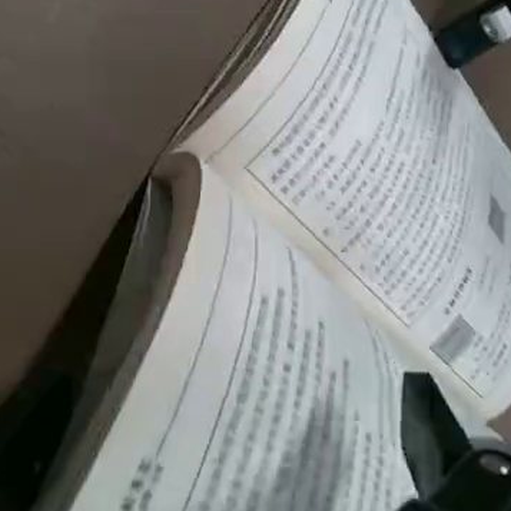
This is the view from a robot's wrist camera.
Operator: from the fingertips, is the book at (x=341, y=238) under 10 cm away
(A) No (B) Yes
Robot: (B)
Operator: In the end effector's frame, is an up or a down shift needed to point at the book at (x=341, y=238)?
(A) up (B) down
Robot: (A)
